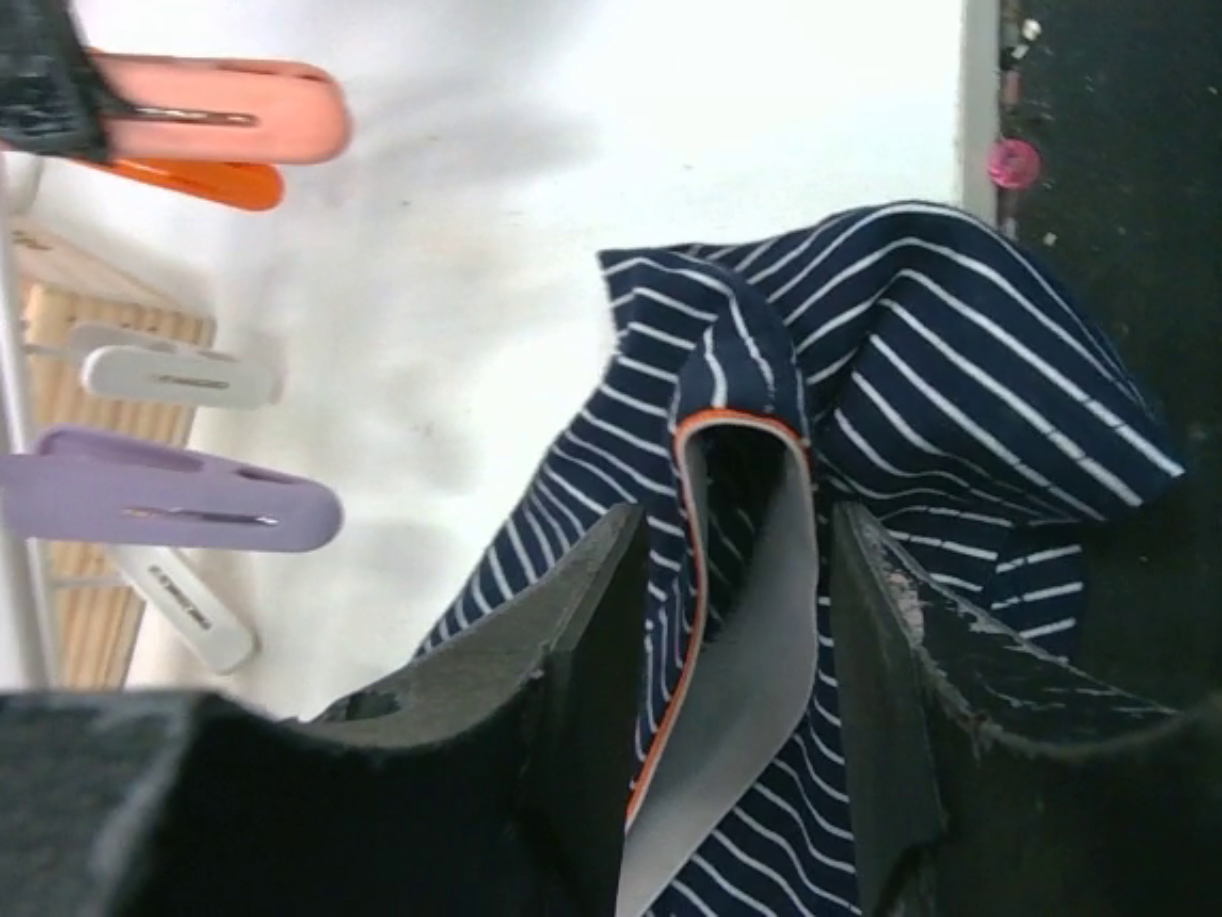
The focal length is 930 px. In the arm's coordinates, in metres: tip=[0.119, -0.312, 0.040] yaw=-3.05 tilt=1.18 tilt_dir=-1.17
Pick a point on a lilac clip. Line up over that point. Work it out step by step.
Lilac clip: pixel (105, 489)
Where the gripper would land: (794, 528)
Gap right in the picture: about -0.105 m
Gap up in the picture: about 0.009 m
Picture right, in the arm's axes = (cos(yaw), sin(yaw)) = (cos(-3.05), sin(-3.05)) = (-0.996, -0.091)
Picture up, in the arm's axes = (-sin(yaw), cos(yaw)) = (0.091, -0.996)
Move = gap right * picture right + gap up * picture up = -0.105 * (-0.996, -0.091) + 0.009 * (0.091, -0.996) = (0.105, 0.001) m
Goal = tip + move = (0.119, -0.312) + (0.105, 0.001) = (0.224, -0.311) m
Length of the move = sqrt(0.105^2 + 0.001^2) = 0.105 m
Lined up before moving (within 0.02 m)? 0.105 >= 0.02, so no
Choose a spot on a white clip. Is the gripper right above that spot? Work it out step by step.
White clip: pixel (154, 570)
Where the gripper would land: (794, 528)
Gap right in the picture: about -0.243 m
Gap up in the picture: about -0.004 m
Picture right, in the arm's axes = (cos(yaw), sin(yaw)) = (cos(-3.05), sin(-3.05)) = (-0.996, -0.091)
Picture up, in the arm's axes = (-sin(yaw), cos(yaw)) = (0.091, -0.996)
Move = gap right * picture right + gap up * picture up = -0.243 * (-0.996, -0.091) + (-0.004) * (0.091, -0.996) = (0.242, 0.026) m
Goal = tip + move = (0.119, -0.312) + (0.242, 0.026) = (0.361, -0.286) m
Length of the move = sqrt(0.242^2 + 0.026^2) = 0.243 m
Lined up (within 0.02 m)? 0.243 >= 0.02, so no
